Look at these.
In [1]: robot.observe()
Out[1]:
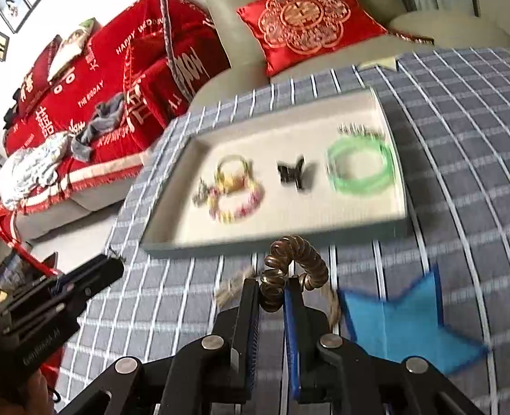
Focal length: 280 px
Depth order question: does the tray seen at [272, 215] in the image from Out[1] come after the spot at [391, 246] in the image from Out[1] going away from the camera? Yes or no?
yes
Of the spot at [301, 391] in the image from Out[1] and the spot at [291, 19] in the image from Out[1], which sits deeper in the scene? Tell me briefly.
The spot at [291, 19] in the image from Out[1] sits farther back.
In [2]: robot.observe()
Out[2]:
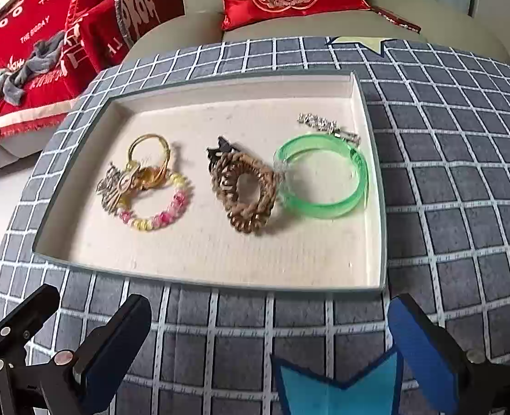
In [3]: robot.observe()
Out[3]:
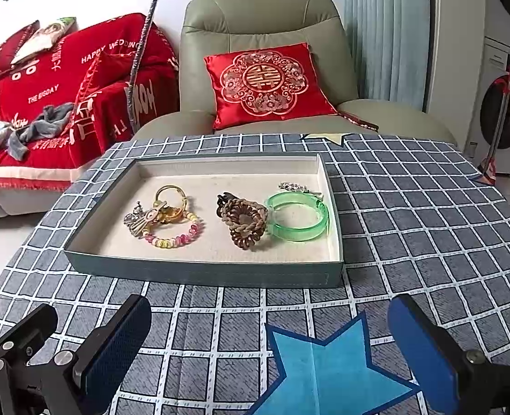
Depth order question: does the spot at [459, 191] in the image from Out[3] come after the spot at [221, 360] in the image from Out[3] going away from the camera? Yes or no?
yes
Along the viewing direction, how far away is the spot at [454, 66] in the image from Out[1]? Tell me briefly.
Somewhere near 13 in.
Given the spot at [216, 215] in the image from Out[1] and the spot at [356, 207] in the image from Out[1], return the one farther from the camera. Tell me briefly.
Looks like the spot at [216, 215] in the image from Out[1].
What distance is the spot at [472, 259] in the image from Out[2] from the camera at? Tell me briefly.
6 in.
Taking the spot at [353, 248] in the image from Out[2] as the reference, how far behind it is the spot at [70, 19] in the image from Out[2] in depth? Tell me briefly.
It's 20 in farther away.
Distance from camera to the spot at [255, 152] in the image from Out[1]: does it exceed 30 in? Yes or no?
no
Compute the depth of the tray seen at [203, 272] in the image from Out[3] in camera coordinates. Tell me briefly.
About 10 in from the camera.
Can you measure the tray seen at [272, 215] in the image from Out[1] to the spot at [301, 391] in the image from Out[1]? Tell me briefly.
Somewhere around 9 in.
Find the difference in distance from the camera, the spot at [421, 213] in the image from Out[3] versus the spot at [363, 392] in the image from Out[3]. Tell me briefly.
About 6 in.
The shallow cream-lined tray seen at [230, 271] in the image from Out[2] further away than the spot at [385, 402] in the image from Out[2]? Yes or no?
yes
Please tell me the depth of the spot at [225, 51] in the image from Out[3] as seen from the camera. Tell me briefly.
It's roughly 42 in from the lens.
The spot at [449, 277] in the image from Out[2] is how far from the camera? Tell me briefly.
About 6 in.
